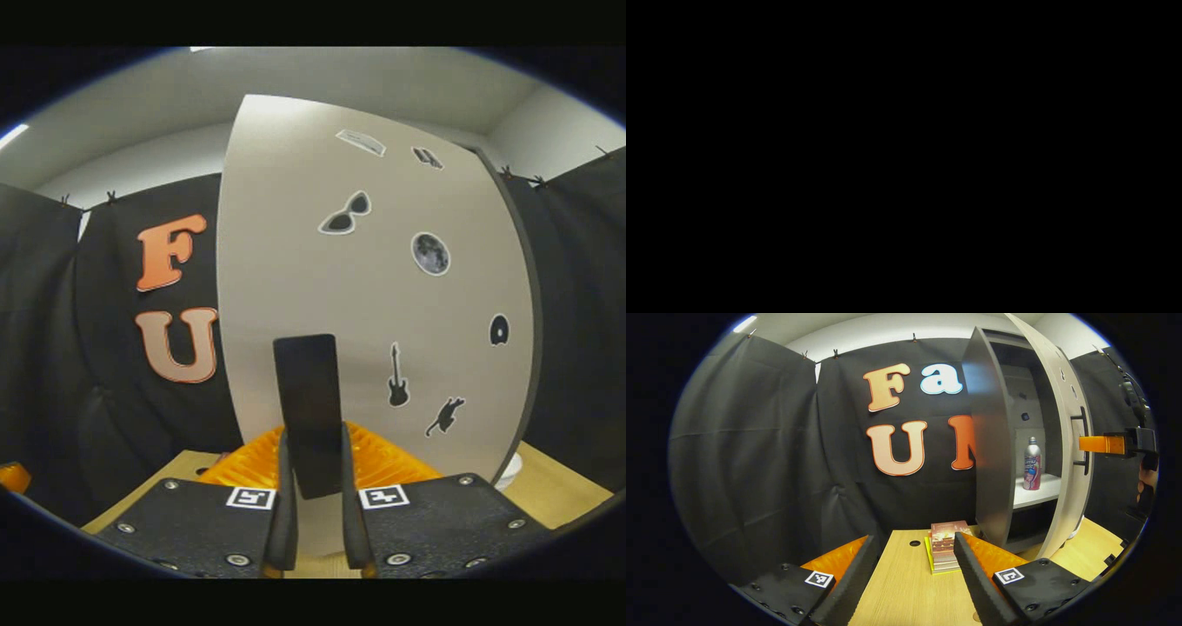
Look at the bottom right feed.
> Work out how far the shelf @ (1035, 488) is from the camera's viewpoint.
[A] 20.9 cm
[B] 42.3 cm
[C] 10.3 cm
[B]
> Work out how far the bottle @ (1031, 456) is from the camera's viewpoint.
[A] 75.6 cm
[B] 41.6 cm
[B]
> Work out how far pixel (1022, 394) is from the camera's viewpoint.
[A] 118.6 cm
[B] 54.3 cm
[B]
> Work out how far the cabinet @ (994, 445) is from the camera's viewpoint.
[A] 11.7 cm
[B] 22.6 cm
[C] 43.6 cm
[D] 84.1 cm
[C]
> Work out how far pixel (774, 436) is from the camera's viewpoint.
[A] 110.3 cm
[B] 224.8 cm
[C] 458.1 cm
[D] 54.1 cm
[D]
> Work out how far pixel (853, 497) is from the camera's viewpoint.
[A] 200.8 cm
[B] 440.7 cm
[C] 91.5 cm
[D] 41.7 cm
[C]
